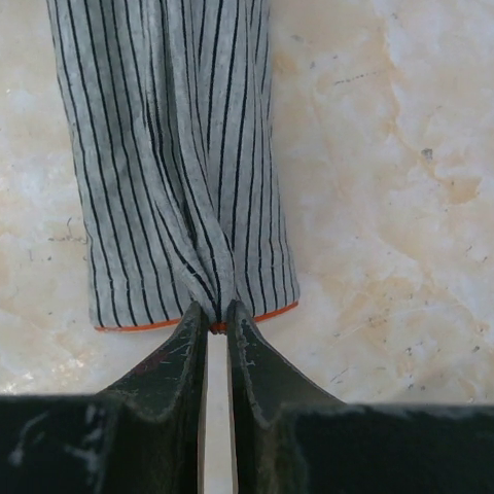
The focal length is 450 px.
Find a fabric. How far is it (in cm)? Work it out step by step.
Location: (163, 64)
Edge pixels: (75, 167), (270, 146)
Size in pixels = sqrt((270 - 75)**2 + (167 - 146)**2) = 196 px
Actual size ~ 8.2 cm
Distance from the camera = focal length * actual size / size in pixels = 450 * 8.2 / 196 = 18.8 cm
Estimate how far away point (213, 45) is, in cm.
17.8
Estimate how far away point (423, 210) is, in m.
0.225
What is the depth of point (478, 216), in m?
0.232
